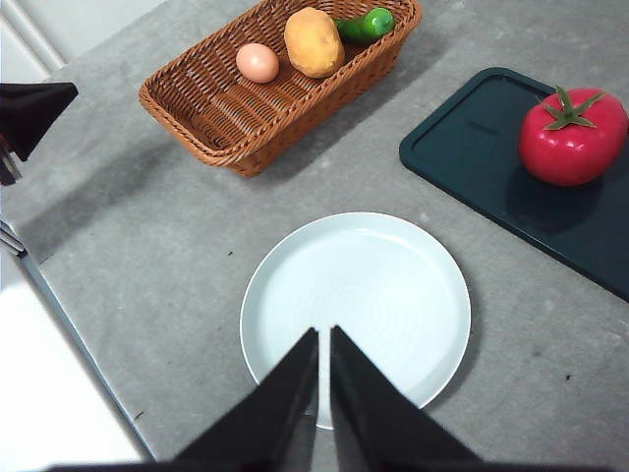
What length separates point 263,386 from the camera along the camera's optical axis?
8.9 cm

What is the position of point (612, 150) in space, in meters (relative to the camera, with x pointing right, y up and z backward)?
(0.225, 0.065, -0.345)

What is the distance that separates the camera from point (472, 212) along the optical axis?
15.85 inches

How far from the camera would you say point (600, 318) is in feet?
1.089

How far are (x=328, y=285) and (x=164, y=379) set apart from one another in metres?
0.161

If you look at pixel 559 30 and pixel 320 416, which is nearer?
pixel 320 416

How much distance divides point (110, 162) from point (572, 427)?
1.779 feet

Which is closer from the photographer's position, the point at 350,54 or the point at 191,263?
the point at 191,263

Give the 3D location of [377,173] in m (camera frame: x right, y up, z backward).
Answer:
(0.057, 0.062, -0.451)

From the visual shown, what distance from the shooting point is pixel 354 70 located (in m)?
0.448

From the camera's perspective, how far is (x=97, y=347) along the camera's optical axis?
1.345 feet

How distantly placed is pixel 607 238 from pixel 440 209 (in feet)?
0.439

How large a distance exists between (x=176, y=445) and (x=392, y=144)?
0.343 metres

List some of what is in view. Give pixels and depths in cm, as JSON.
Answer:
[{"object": "tray", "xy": [491, 147], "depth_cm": 43.3}, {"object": "tomato", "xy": [572, 138], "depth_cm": 34.5}]

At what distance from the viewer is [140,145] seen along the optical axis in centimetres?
55.5

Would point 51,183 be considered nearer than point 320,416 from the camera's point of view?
No

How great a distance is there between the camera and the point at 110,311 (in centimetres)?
42.9

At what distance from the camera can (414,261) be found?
1.259 feet
